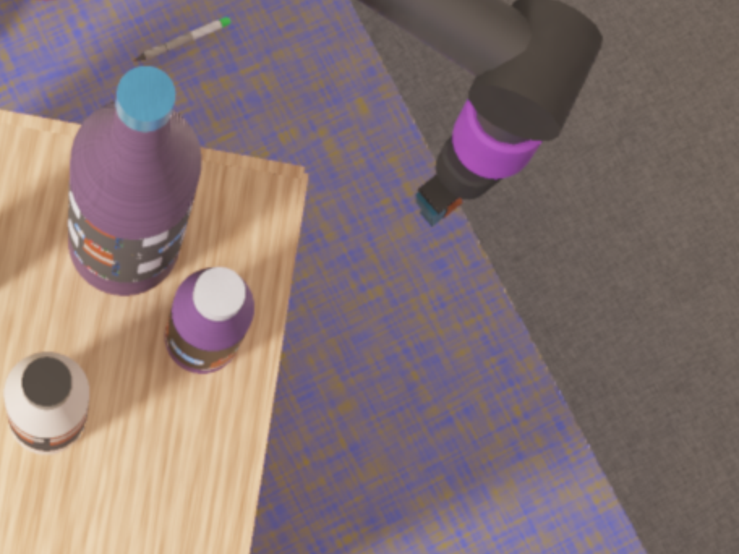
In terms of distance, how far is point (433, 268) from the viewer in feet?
5.332

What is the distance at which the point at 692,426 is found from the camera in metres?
2.473

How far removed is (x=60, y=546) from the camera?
1135 mm

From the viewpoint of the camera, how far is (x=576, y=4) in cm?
259.5

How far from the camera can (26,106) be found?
1.595 metres

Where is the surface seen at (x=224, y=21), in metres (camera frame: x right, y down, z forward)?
(-0.135, -0.238, 1.639)

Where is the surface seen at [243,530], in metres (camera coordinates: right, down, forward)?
(-0.083, 0.167, 1.158)

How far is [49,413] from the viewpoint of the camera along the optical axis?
1.047 meters

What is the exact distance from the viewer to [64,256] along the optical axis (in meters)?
1.180

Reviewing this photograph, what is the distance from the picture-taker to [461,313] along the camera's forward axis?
161.9 centimetres

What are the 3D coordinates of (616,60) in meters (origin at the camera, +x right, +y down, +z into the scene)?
(0.360, -0.316, 2.585)

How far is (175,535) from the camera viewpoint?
45.25 inches
